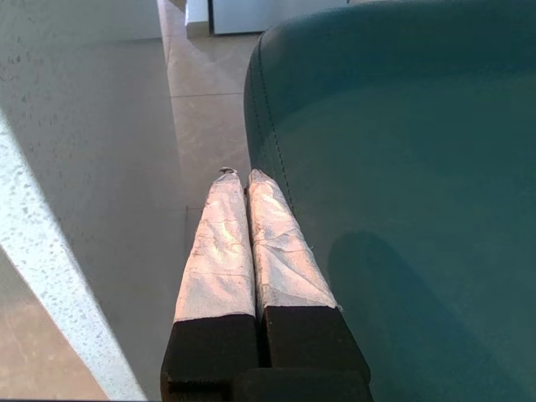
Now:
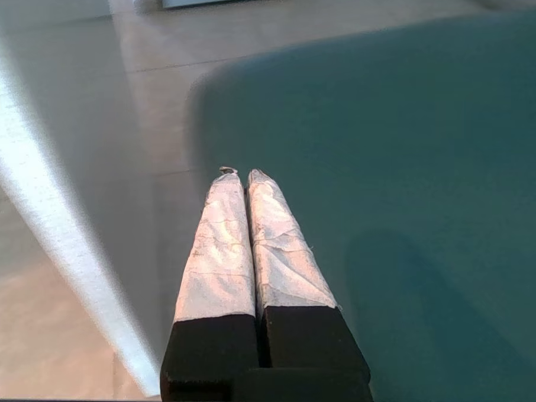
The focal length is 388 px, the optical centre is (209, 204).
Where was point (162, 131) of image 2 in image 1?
[200, 160]
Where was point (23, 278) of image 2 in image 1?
[41, 305]
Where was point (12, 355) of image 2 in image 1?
[18, 390]
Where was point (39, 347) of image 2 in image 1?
[47, 385]
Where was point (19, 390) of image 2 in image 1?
out of view
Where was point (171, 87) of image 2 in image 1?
[213, 115]
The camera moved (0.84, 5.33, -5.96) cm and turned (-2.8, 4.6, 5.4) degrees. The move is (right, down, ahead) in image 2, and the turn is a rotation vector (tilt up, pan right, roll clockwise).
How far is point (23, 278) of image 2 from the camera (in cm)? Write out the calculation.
Same point in image 1: (41, 305)
Lens distortion: small
Without the rotation = (41, 305) rotated by (2.8, -4.6, -5.4) degrees = (15, 306)
Parallax in y = 306 − 278 = 28 px
Pixels from centre = 306 − 204 = 102 px
Depth = (focal length × move down − pixels from centre × move ahead) ÷ parallax = (388 × 5.33 − 102 × (-5.96)) ÷ 28 = (2068.04 − (-607.92)) ÷ 28 = 2675.96 ÷ 28 = 95.6 cm
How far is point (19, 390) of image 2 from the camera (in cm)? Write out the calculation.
Same point in image 1: out of view, so can't triangulate
Depth by eye ≈ 76.3 cm
